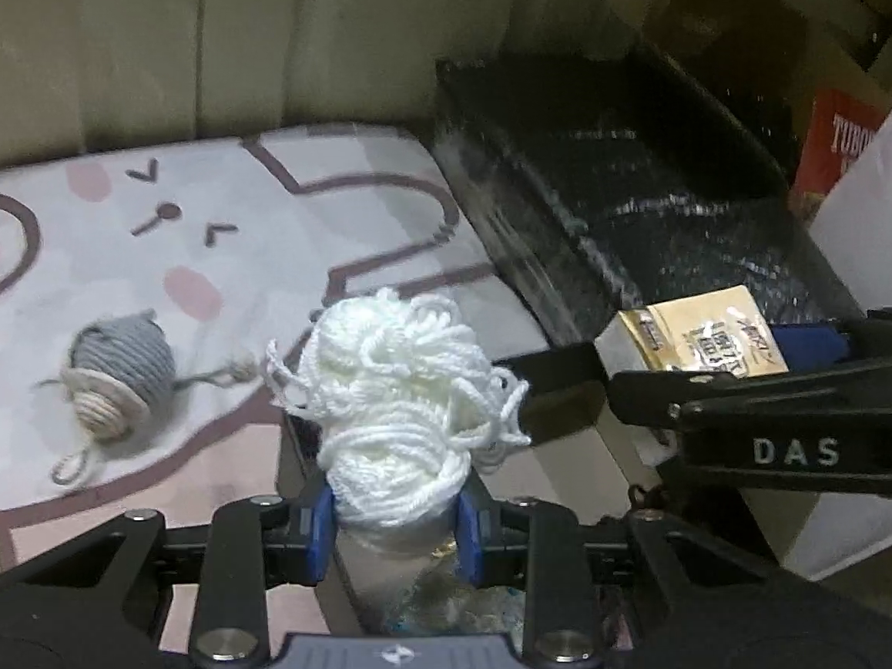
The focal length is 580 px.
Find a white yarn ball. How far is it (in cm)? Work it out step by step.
Position in the image: (404, 394)
Endpoints: (354, 298), (455, 496)
Apparent size = √((455 − 354)² + (496 − 298)²) = 222 px
Real size ≈ 5.3 cm
Depth = focal length × real size ÷ apparent size = 580 × 5.3 ÷ 222 = 13.8 cm
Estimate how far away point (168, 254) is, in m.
0.349
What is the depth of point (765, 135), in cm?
48.6
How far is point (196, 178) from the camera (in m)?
0.391
